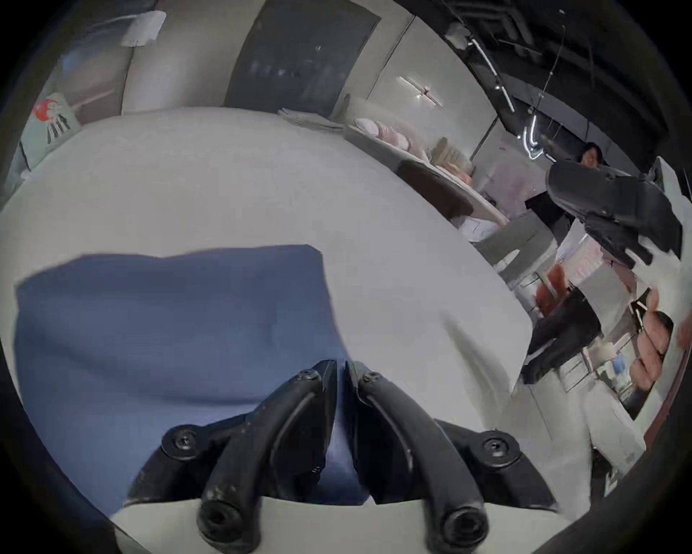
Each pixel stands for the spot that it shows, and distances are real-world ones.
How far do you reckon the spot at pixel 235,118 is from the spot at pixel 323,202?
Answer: about 69.1 cm
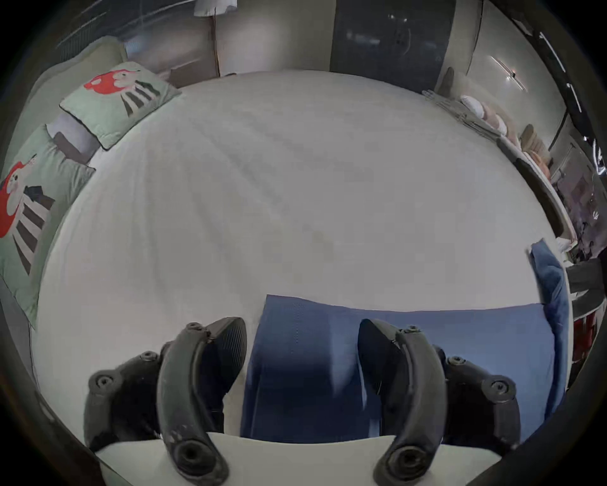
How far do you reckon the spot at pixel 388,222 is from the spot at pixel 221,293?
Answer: about 13.7 cm
